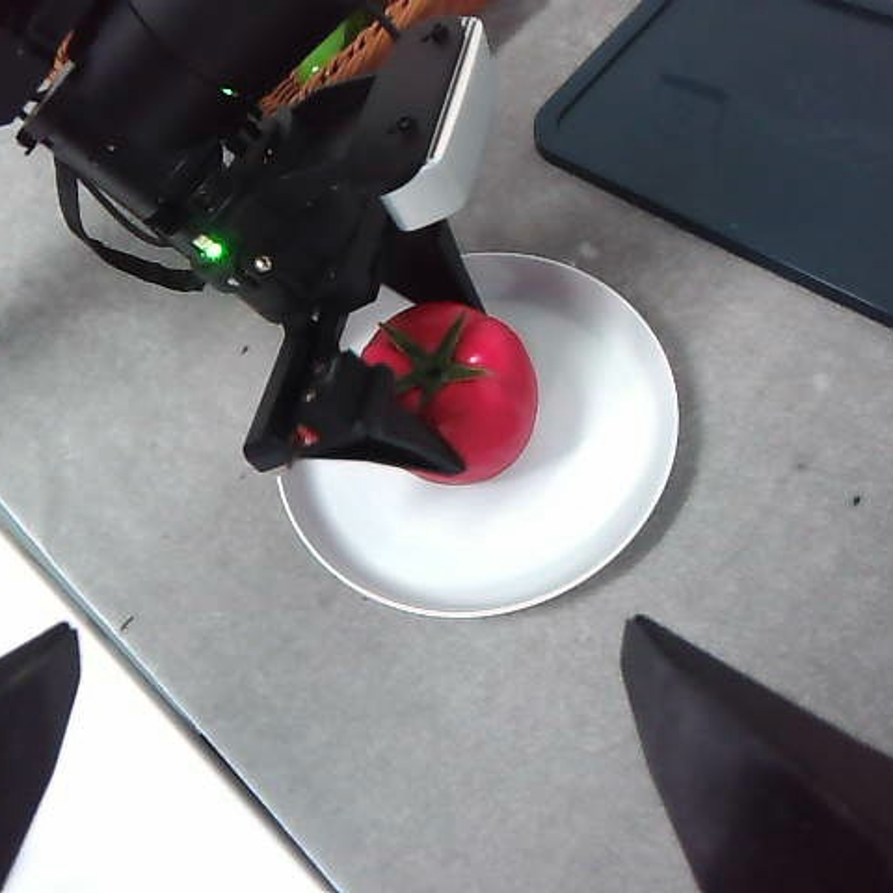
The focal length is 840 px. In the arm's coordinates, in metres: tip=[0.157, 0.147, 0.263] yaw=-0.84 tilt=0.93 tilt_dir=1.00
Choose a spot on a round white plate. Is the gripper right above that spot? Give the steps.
Round white plate: pixel (505, 544)
Going straight down, the gripper lands at: (552, 816)
Gap right in the picture: about -0.007 m
Gap up in the picture: about 0.109 m
Picture right, in the arm's axes = (cos(yaw), sin(yaw)) = (cos(-0.84), sin(-0.84)) = (0.667, -0.745)
Picture up, in the arm's axes = (-sin(yaw), cos(yaw)) = (0.745, 0.667)
Move = gap right * picture right + gap up * picture up = -0.007 * (0.667, -0.745) + 0.109 * (0.745, 0.667) = (0.077, 0.078) m
Goal = tip + move = (0.157, 0.147) + (0.077, 0.078) = (0.234, 0.225) m
Length of the move = sqrt(0.077^2 + 0.078^2) = 0.110 m
Lined up (within 0.02 m)? 0.110 >= 0.02, so no
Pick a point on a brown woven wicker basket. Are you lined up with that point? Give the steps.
Brown woven wicker basket: pixel (367, 51)
Going straight down, the gripper lands at: (552, 816)
Gap right in the picture: about -0.049 m
Gap up in the picture: about 0.369 m
Picture right, in the arm's axes = (cos(yaw), sin(yaw)) = (cos(-0.84), sin(-0.84)) = (0.667, -0.745)
Picture up, in the arm's axes = (-sin(yaw), cos(yaw)) = (0.745, 0.667)
Move = gap right * picture right + gap up * picture up = -0.049 * (0.667, -0.745) + 0.369 * (0.745, 0.667) = (0.242, 0.283) m
Goal = tip + move = (0.157, 0.147) + (0.242, 0.283) = (0.399, 0.430) m
Length of the move = sqrt(0.242^2 + 0.283^2) = 0.372 m
Lined up (within 0.02 m)? 0.372 >= 0.02, so no
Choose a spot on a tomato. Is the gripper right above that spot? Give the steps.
Tomato: pixel (462, 371)
Going straight down, the gripper lands at: (552, 816)
Gap right in the picture: about -0.009 m
Gap up in the picture: about 0.157 m
Picture right, in the arm's axes = (cos(yaw), sin(yaw)) = (cos(-0.84), sin(-0.84)) = (0.667, -0.745)
Picture up, in the arm's axes = (-sin(yaw), cos(yaw)) = (0.745, 0.667)
Move = gap right * picture right + gap up * picture up = -0.009 * (0.667, -0.745) + 0.157 * (0.745, 0.667) = (0.111, 0.111) m
Goal = tip + move = (0.157, 0.147) + (0.111, 0.111) = (0.268, 0.258) m
Length of the move = sqrt(0.111^2 + 0.111^2) = 0.157 m
Lined up (within 0.02 m)? 0.157 >= 0.02, so no
